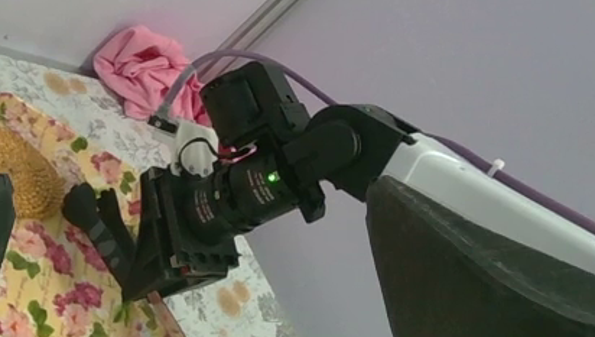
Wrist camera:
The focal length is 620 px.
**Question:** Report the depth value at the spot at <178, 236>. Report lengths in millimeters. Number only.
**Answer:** 519

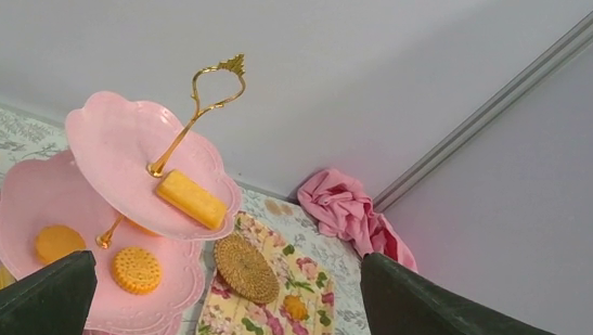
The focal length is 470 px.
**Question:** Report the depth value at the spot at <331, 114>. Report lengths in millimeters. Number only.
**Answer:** 846

